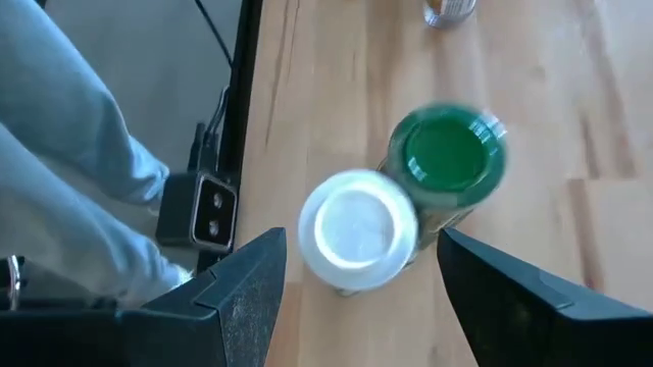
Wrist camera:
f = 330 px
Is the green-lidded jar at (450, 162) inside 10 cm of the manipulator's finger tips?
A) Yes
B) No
A
